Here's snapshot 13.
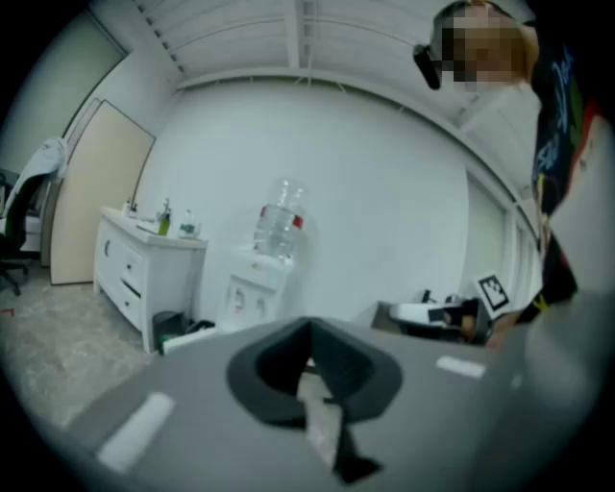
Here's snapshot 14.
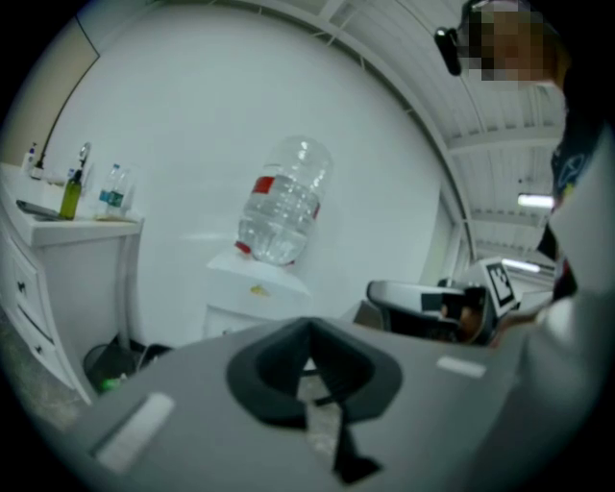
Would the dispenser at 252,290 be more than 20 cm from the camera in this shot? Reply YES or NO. YES
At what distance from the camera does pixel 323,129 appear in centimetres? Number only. 72.1
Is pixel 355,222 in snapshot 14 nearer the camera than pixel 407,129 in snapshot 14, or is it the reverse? pixel 355,222 in snapshot 14
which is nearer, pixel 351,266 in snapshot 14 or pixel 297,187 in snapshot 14 pixel 297,187 in snapshot 14
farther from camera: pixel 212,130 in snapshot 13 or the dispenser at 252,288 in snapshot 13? pixel 212,130 in snapshot 13
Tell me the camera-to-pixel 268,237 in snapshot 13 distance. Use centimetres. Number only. 71.6
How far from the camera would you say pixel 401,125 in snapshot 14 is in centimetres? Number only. 101.8
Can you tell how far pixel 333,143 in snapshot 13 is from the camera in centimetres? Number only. 105.0
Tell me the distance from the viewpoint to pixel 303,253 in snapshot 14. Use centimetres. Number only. 77.8
